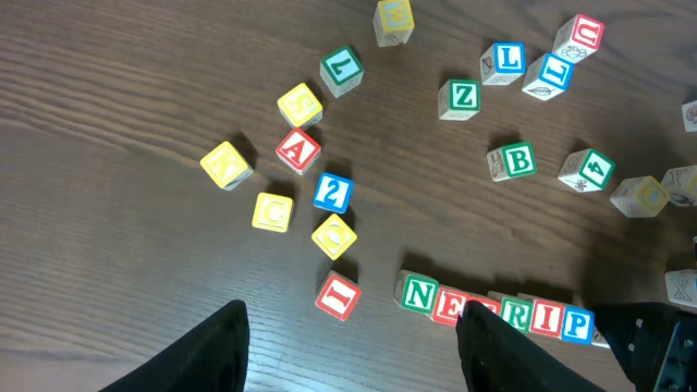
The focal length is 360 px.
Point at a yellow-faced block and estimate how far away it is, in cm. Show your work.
Location: (334, 237)
Opposite edges: (322, 224), (346, 249)
Size in the image = √((346 - 322)² + (249 - 224)²) = 35 px
Real size ≈ 3.0 cm
Distance from the camera = focal length · real size / size in the image = 360 · 3.0 / 35 = 30.9 cm
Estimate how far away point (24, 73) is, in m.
0.320
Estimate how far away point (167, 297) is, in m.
0.318
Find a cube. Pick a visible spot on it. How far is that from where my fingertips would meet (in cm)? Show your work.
Where the fingertips would meet: pixel (347, 321), depth ≈ 9.5 cm
Cube: pixel (589, 167), depth ≈ 33.4 cm
Ahead = object depth - fingertip depth = 33.4 - 9.5 = 23.9 cm
Right of the fingertips ≈ 22.9 cm
Down from the fingertips ≈ -6.2 cm
Total distance = √(ahead² + right² + down²) = √(23.9² + 22.9² + (-6.2)²) = 33.7 cm
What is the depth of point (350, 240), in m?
0.308
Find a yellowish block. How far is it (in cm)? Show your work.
Location: (225, 167)
Opposite edges: (213, 150), (239, 183)
Size in the image = √((239 - 213)² + (183 - 150)²) = 42 px
Real size ≈ 3.5 cm
Distance from the camera = focal length · real size / size in the image = 360 · 3.5 / 42 = 30.0 cm
